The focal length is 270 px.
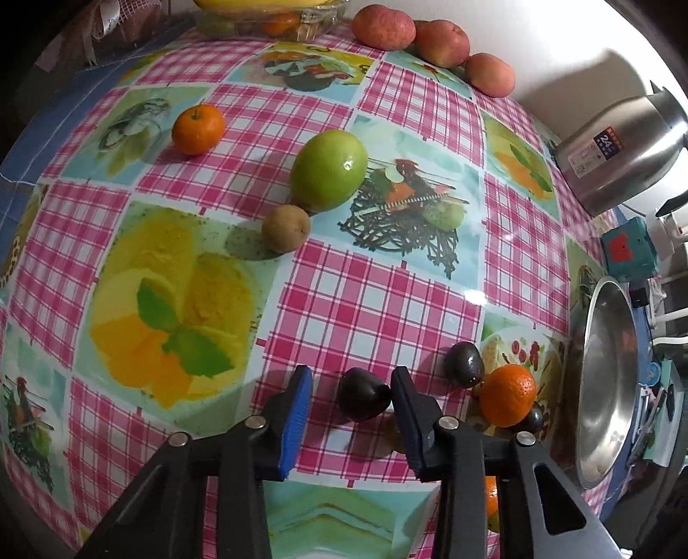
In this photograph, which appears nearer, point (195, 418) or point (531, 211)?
point (195, 418)

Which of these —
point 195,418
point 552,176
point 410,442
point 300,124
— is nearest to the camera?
point 410,442

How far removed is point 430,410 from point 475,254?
128mm

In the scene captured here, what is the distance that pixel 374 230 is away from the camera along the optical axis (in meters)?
0.153

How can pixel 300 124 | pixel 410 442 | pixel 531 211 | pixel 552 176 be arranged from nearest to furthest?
pixel 410 442 < pixel 300 124 < pixel 531 211 < pixel 552 176

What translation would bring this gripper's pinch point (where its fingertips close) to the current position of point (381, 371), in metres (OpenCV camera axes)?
(0.018, 0.002, 0.007)

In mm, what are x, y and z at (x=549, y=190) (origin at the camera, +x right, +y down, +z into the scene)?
(233, -131, 220)

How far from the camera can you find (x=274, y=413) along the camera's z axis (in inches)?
3.15

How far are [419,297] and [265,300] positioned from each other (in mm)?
86

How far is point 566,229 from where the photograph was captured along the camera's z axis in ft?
0.703

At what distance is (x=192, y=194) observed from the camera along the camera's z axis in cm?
13.0

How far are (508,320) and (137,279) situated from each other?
24.2 centimetres

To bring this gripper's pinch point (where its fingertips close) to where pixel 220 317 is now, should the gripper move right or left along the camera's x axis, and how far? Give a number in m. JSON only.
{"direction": "left", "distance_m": 0.065}

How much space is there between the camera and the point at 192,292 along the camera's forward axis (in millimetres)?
122

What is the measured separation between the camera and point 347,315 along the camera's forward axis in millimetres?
139

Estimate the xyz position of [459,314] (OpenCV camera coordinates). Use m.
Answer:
(0.070, 0.008, 0.156)

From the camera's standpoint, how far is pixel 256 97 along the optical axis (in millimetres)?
153

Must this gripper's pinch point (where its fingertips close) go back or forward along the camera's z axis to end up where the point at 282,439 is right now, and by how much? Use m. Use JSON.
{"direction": "back", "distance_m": 0.062}

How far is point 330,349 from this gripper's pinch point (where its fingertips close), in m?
0.015

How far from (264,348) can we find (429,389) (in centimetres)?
9.4

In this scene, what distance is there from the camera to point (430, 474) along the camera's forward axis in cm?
6.1

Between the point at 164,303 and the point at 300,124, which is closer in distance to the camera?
the point at 164,303

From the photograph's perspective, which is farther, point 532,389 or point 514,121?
point 514,121

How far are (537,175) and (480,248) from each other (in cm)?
16.7

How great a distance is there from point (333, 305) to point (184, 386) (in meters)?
0.091

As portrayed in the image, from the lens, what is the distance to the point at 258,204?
13.9cm

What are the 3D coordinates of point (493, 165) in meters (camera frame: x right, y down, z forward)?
(0.136, -0.129, 0.197)
